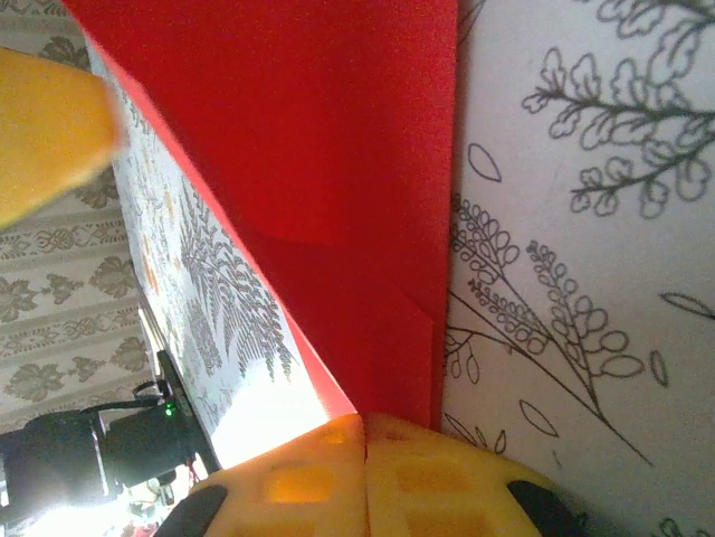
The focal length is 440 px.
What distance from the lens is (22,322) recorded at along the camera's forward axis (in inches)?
23.64

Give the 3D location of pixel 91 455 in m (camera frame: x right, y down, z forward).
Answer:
(-0.223, 0.155, 0.357)

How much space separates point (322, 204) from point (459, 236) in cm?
2.5

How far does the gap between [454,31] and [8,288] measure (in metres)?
0.710

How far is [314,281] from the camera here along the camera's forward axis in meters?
0.081

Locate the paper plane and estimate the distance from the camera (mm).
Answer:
(336, 168), 74 mm

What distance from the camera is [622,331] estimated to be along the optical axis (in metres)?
0.049

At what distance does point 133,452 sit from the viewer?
1.229ft

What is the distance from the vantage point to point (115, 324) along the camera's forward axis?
672 mm

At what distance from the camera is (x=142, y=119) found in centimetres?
27.9

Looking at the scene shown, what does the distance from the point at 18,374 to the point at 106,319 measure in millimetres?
135

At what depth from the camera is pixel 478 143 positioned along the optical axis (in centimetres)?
6.0

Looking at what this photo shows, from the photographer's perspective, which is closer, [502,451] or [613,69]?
[613,69]

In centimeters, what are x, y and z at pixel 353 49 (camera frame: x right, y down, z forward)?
(-0.1, -3.3, 6.6)

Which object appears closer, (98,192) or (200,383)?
(200,383)

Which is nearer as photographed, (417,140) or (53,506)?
(417,140)

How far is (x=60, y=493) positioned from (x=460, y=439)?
0.385 meters

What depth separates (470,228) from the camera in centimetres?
6.5
